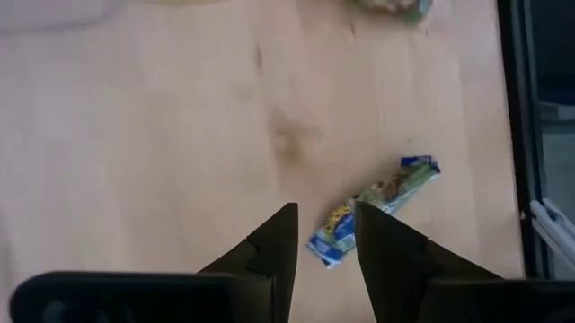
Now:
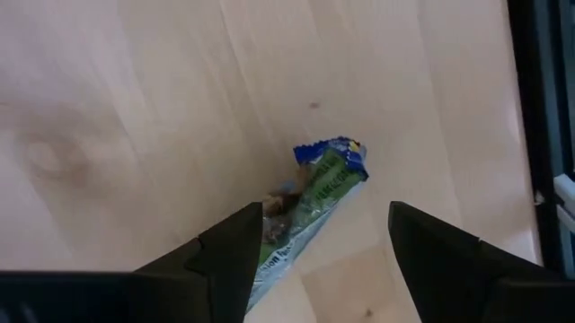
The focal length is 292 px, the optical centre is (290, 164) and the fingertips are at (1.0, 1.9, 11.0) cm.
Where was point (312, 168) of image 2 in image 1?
[409, 168]
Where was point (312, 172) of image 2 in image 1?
[409, 170]
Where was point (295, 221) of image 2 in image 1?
[396, 193]
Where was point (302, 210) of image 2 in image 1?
[402, 189]
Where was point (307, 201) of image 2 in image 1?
[404, 185]
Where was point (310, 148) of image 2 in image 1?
[409, 158]
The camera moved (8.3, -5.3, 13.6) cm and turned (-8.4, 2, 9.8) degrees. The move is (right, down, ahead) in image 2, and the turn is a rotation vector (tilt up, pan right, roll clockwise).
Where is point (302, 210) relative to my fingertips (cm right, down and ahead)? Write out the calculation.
Match in image 1: (402, 189)
Lens distortion: small
With the camera's turn undone = (402, 189) rotated by (8.4, -2, -9.8) degrees = (390, 128)
Parallax in x = 390 - 302 = 88 px
Pixels from centre = 390 - 290 = 100 px
Depth = (focal length * move right - pixels from centre * move ahead) / parallax = (292 * 8.3 - 100 * 13.6) / 88 = (2423.6 - 1360) / 88 = 1063.6 / 88 = 12.1 cm
Right of the camera = (x - centre x) * depth / focal length = (302 - 290) * 12.1 / 292 = 0.5 cm
Down from the camera = (y - centre y) * depth / focal length = (210 - 164) * 12.1 / 292 = 1.9 cm
Offset = (right, down, depth) - fingertips = (0.5, 1.9, 12.1) - (1.0, 1.9, 11.0) = (-0.5, 0.0, 1.1) cm
Is that point where the fingertips would close? maybe
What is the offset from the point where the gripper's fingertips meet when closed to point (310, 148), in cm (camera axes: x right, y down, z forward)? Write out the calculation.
Match in image 1: (409, 158)
Lens distortion: small
With the camera's turn undone = (409, 158) rotated by (8.4, -2, -9.8) degrees = (393, 96)
Parallax in x = 393 - 310 = 83 px
Pixels from centre = 393 - 290 = 103 px
Depth = (focal length * move right - pixels from centre * move ahead) / parallax = (292 * 8.3 - 103 * 13.6) / 83 = (2423.6 - 1400.8) / 83 = 1022.8 / 83 = 12.3 cm
Right of the camera = (x - centre x) * depth / focal length = (310 - 290) * 12.3 / 292 = 0.8 cm
Down from the camera = (y - centre y) * depth / focal length = (148 - 164) * 12.3 / 292 = -0.7 cm
Offset = (right, down, depth) - fingertips = (0.8, -0.7, 12.3) - (1.0, 1.9, 11.0) = (-0.2, -2.6, 1.3) cm
Is that point where the fingertips would close? no
